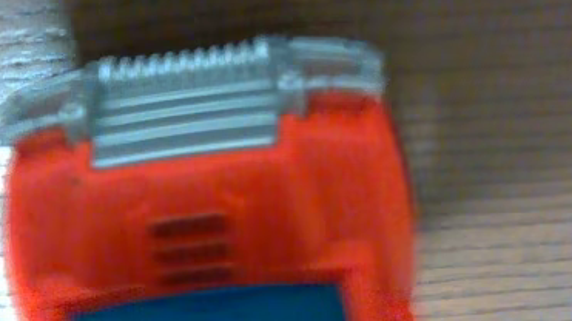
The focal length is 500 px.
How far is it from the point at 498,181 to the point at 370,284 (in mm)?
58

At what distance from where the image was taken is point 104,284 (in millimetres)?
63

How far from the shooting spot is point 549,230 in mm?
120

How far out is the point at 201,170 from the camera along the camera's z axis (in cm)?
6.3

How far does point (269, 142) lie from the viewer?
65mm

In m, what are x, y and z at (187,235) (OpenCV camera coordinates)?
(-0.013, 0.010, 0.064)

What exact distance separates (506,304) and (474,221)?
3.0 centimetres

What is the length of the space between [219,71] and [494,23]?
0.177 ft

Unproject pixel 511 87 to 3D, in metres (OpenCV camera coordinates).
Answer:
(0.043, -0.014, 0.102)

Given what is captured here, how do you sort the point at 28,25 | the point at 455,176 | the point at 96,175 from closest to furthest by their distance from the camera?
the point at 96,175, the point at 28,25, the point at 455,176

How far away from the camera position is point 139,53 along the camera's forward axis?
0.298 ft

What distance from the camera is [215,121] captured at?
67mm

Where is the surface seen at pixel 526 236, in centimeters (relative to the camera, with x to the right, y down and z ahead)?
(5.5, 1.8, 12.0)

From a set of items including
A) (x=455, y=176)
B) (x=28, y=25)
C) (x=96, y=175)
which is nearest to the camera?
(x=96, y=175)

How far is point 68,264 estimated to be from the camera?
6.2cm

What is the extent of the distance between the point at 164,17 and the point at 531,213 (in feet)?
0.294

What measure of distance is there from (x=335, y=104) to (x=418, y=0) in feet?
0.109

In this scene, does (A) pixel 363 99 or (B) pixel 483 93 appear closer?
(A) pixel 363 99

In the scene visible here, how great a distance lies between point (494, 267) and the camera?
12.4 cm

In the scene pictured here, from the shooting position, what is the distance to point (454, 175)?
0.110 meters

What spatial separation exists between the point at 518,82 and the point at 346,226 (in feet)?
0.183

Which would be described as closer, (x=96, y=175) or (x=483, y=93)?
(x=96, y=175)

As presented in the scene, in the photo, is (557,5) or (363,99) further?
(557,5)
